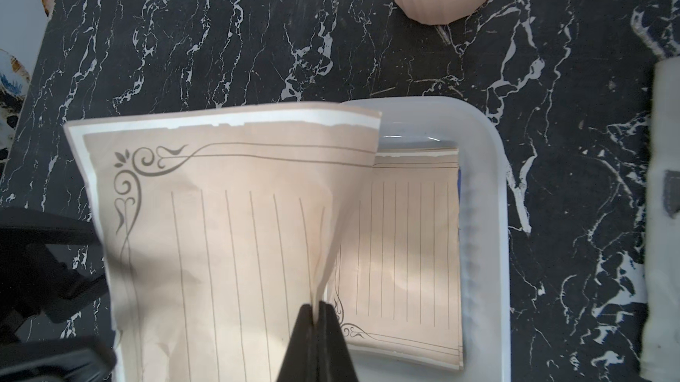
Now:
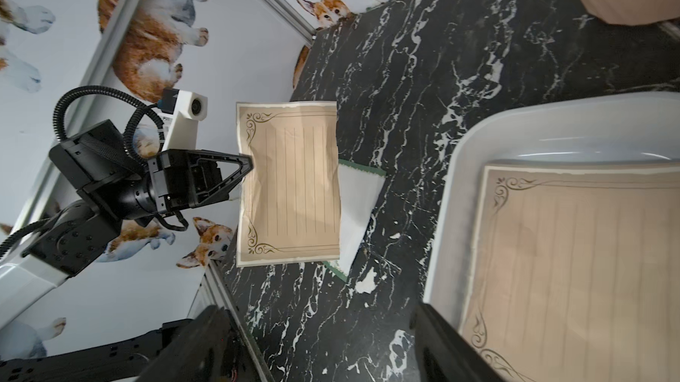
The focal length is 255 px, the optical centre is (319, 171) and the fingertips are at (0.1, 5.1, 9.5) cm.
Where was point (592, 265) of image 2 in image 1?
[407, 232]
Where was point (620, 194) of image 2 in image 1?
[420, 173]
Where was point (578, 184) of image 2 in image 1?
[396, 166]
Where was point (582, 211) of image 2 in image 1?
[399, 187]
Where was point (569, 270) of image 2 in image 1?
[394, 239]
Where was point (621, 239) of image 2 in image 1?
[421, 207]
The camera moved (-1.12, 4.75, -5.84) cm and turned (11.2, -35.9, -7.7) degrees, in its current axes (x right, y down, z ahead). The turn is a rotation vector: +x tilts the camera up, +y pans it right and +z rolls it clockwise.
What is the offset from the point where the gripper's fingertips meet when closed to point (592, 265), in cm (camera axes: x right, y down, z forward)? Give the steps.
In image 1: (407, 232)
Lens distortion: small
Without the rotation = (407, 232) rotated by (-11.2, 35.9, 7.7) degrees = (688, 391)
Shift in y = 391 - 265 = 126 px
Pixels from centre = 391 - 171 = 220 px
Depth = (focal length · move down - pixels from centre · move ahead) / shift = (255 · 4.75 - 220 · (-5.84)) / 126 = (1211.25 - (-1284.8)) / 126 = 2496.05 / 126 = 19.8 cm
Right of the camera ≈ 21.3 cm
Down from the camera ≈ 6.8 cm
Offset = (right, down, depth) - fingertips = (21.3, 6.8, 19.8) - (0.1, 5.1, 9.5) = (21.2, 1.7, 10.3) cm
Is that point where the fingertips would close? no
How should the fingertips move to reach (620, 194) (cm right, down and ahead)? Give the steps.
In image 1: (420, 173)
Lens distortion: small
Without the rotation = (420, 173) rotated by (-11.2, 35.9, 7.7) degrees = (724, 288)
Shift in x = 724 - 620 = 104 px
Pixels from centre = 724 - 319 = 405 px
Depth = (focal length · move right - pixels from centre · move ahead) / shift = (255 · (-1.12) - 405 · (-5.84)) / 104 = (-285.6 - (-2365.2)) / 104 = 2079.6 / 104 = 20.0 cm
Right of the camera ≈ 23.8 cm
Down from the camera ≈ 1.7 cm
Offset = (right, down, depth) - fingertips = (23.8, 1.7, 20.0) - (0.1, 5.1, 9.5) = (23.7, -3.4, 10.5) cm
Is that point where the fingertips would close? no
